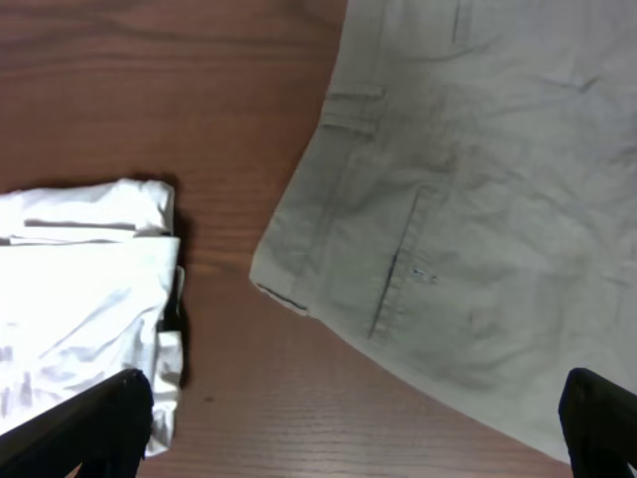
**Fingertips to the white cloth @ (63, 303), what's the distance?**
That's about 31.8 centimetres.

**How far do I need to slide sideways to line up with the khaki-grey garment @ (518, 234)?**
It's 14.5 centimetres right.

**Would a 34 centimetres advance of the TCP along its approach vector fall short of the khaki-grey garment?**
No

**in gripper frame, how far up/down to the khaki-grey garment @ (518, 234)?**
Go 8.5 centimetres down.

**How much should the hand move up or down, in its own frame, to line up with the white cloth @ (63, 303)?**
Move 11.6 centimetres down.

